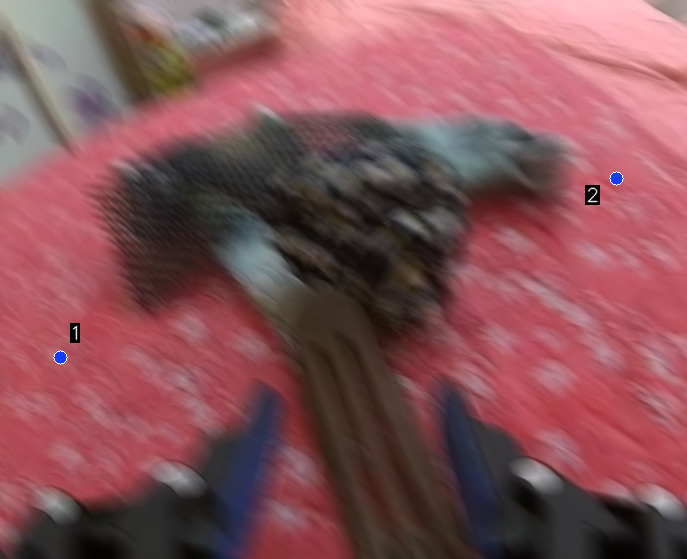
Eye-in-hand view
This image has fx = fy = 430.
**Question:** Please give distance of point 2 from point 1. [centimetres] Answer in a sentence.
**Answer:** The distance of point 2 from point 1 is about 28.1 centimetres.

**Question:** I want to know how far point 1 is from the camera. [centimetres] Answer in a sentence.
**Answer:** The camera depth at point 1 is 17.7 centimetres.

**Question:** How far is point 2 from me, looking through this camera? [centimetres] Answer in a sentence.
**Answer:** From the viewpoint of this photo, point 2 is 17.0 centimetres away.

